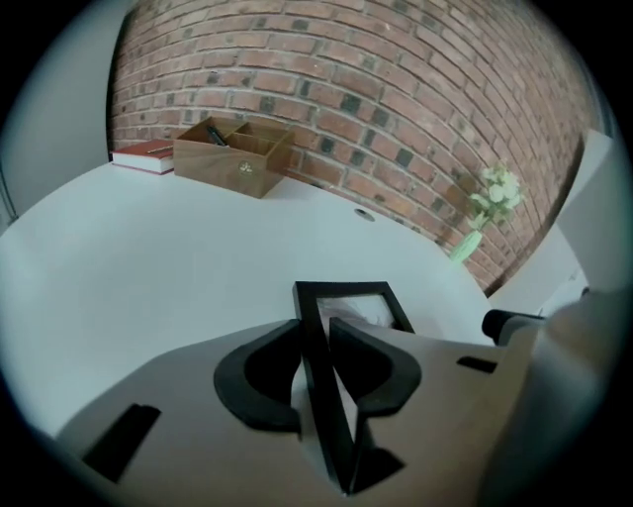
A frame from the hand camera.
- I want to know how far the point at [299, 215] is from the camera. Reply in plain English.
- I'd estimate 9.5 inches.
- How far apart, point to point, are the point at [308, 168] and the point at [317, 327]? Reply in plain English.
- Approximately 14.8 inches.
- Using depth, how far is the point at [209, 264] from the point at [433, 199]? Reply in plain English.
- Best guess: 21.4 inches.
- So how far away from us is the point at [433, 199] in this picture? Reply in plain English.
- Looks like 14.5 inches.
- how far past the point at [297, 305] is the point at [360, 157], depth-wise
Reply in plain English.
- About 8.6 inches further away.
